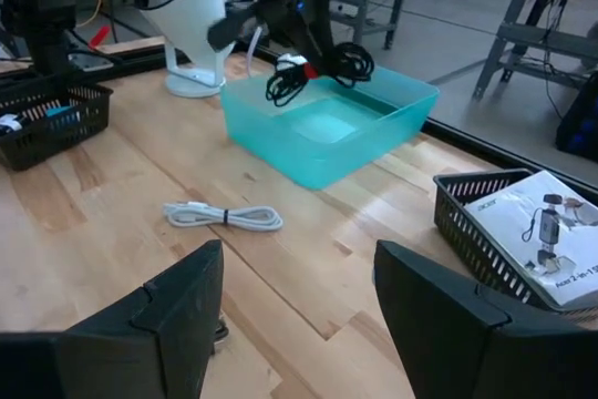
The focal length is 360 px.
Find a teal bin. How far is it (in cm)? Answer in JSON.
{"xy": [299, 136], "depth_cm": 37.9}
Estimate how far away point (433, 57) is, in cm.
349.6
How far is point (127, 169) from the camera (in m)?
0.42
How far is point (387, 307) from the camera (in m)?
0.10
